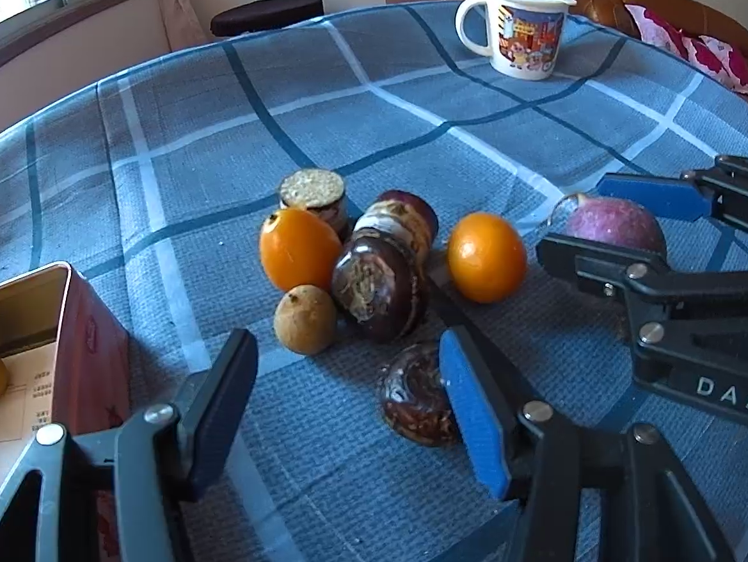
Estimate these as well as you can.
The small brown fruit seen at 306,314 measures 2.4 cm across.
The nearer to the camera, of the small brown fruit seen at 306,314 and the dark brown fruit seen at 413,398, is the dark brown fruit.
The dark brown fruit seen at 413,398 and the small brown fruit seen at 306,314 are 5.2 cm apart.
